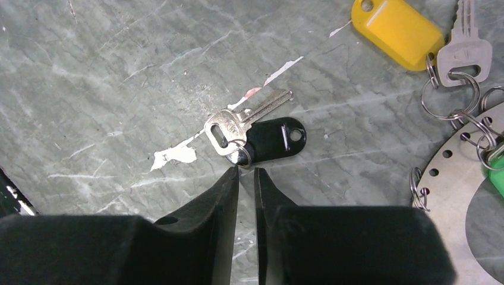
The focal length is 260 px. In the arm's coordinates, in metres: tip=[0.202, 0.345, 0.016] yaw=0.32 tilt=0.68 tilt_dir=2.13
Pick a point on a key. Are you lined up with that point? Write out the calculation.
Key: pixel (233, 123)
Going straight down, the gripper lands at: (248, 170)
Gap right in the image ≈ -0.008 m
Gap up in the image ≈ 0.028 m
Image right, in the arm's axes = (cos(yaw), sin(yaw)) = (cos(0.32), sin(0.32)) = (0.949, 0.315)
Image up, in the arm's axes = (-sin(yaw), cos(yaw)) = (-0.315, 0.949)
Move = gap right · image right + gap up · image up = -0.008 · (0.949, 0.315) + 0.028 · (-0.315, 0.949) = (-0.016, 0.024) m
Target = tip + move = (0.202, 0.345) + (-0.016, 0.024) = (0.186, 0.369) m
Length of the move = √((-0.016)² + 0.024²) = 0.029 m
Lined up (within 0.02 m)? 0.029 ≥ 0.02, so no
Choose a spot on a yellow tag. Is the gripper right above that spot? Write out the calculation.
Yellow tag: pixel (387, 20)
Going straight down, the gripper lands at: (248, 170)
Gap right in the image ≈ 0.068 m
Gap up in the image ≈ 0.079 m
Image right, in the arm's axes = (cos(yaw), sin(yaw)) = (cos(0.32), sin(0.32)) = (0.949, 0.315)
Image up, in the arm's axes = (-sin(yaw), cos(yaw)) = (-0.315, 0.949)
Move = gap right · image right + gap up · image up = 0.068 · (0.949, 0.315) + 0.079 · (-0.315, 0.949) = (0.040, 0.096) m
Target = tip + move = (0.202, 0.345) + (0.040, 0.096) = (0.242, 0.441) m
Length of the move = √(0.040² + 0.096²) = 0.104 m
Lined up (within 0.02 m)? 0.104 ≥ 0.02, so no
